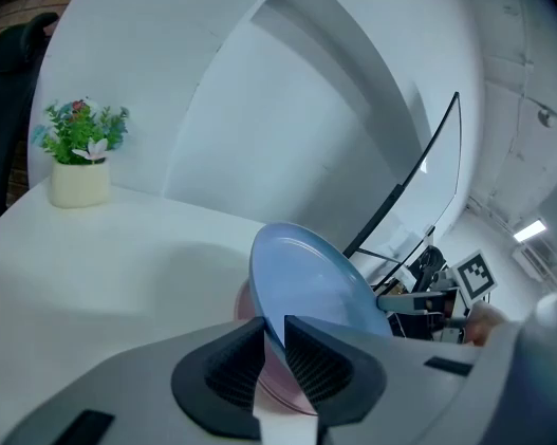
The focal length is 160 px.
How far is pixel (197, 323) from me, looking through this camera? (in millimeters) Tell me briefly.

Looks like 163 millimeters.

Range to pixel (214, 300)? (in millimeters) Tell me briefly.

Looks like 205 millimeters.

Estimate the true distance between pixel (152, 330) and pixel (151, 252). (in millimeters) Tell me briefly.

Estimated: 129 millimeters.

